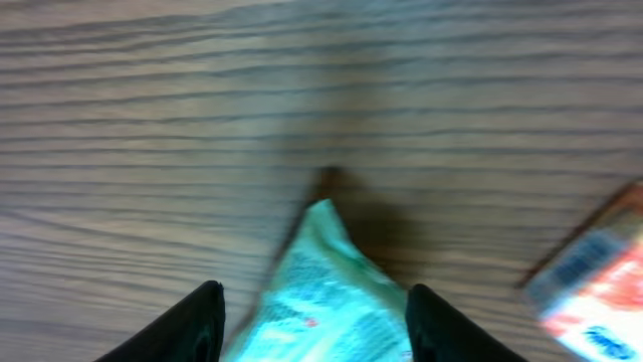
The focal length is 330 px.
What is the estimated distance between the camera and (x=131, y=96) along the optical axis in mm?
144

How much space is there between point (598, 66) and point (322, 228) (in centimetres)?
12.7

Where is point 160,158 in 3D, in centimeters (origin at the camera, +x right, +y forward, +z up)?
(-7.4, 15.3, 1.0)

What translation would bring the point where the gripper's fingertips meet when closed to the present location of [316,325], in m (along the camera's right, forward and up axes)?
(-0.001, 0.036, -0.024)

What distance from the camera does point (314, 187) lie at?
0.498ft

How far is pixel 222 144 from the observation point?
0.486ft

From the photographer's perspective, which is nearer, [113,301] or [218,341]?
[218,341]

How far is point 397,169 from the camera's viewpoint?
0.480ft

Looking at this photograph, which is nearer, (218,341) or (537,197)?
(218,341)

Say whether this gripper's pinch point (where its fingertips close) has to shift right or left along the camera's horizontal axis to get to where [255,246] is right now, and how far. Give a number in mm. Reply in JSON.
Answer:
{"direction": "left", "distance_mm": 32}

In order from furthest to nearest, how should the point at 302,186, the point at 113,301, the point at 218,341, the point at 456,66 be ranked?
the point at 113,301
the point at 302,186
the point at 456,66
the point at 218,341

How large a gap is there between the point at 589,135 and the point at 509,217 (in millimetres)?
46

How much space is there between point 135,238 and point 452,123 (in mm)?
164

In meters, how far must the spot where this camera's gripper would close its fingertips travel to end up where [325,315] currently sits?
0.040

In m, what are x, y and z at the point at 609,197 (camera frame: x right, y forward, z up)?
(0.129, 0.143, -0.008)

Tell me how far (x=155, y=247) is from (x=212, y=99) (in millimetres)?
85

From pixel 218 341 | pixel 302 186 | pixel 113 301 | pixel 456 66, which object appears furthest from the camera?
pixel 113 301

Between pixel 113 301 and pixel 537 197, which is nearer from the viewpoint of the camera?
pixel 537 197

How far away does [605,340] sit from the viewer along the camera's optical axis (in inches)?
5.32

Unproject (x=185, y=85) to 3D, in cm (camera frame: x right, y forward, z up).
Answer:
(-5.8, 14.1, 4.1)

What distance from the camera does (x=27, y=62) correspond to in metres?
0.143

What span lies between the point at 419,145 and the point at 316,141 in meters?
0.045

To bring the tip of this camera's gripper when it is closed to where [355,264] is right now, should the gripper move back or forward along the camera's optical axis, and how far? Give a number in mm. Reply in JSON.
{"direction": "forward", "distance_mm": 38}

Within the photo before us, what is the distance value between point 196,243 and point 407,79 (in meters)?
0.128

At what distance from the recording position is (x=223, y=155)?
15.0cm

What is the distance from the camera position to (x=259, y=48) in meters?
0.134

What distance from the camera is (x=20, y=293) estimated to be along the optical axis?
185 millimetres
